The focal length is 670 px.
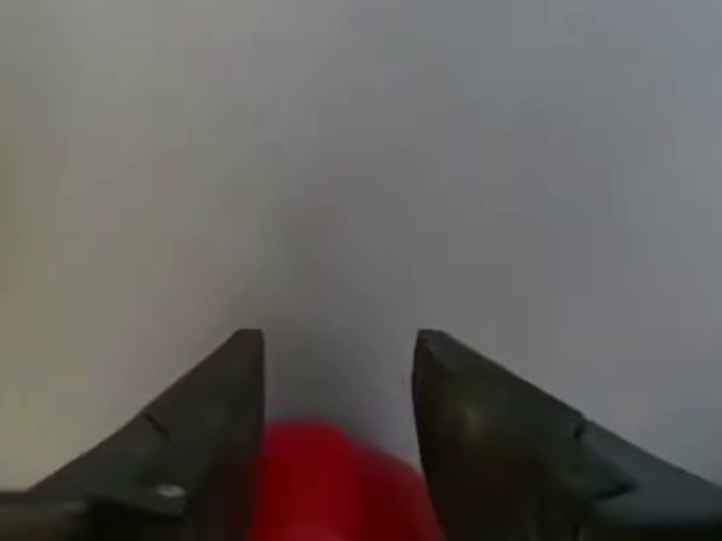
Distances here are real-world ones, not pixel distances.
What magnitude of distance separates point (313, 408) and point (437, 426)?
0.062 m

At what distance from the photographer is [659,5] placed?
11.3cm

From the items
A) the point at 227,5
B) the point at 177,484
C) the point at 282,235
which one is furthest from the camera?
the point at 282,235

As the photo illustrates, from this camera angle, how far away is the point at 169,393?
0.256ft

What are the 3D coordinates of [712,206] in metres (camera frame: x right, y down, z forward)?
(0.063, -0.012, 0.131)

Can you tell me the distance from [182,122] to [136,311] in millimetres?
43

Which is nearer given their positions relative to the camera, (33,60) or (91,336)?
(33,60)

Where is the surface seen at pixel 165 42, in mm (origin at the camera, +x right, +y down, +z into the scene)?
(-34, -40, 111)

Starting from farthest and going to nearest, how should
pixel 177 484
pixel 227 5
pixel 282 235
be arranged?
pixel 282 235, pixel 227 5, pixel 177 484

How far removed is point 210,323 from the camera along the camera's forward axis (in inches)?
5.44

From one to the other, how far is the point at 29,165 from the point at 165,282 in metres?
0.035

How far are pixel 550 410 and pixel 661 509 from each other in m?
0.021

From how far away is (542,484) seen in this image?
0.215 feet

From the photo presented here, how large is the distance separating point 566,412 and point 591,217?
2.40 inches

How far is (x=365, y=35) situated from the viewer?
0.113 metres

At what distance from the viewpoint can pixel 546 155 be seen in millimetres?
124

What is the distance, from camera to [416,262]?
0.133 metres

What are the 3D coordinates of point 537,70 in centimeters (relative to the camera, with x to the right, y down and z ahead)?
(2.9, -3.4, 11.7)

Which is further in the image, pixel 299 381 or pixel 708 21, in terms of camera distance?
pixel 299 381

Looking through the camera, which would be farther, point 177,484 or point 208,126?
point 208,126

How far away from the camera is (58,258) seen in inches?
5.07

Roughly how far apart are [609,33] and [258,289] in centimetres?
7.7

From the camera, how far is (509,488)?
0.237ft
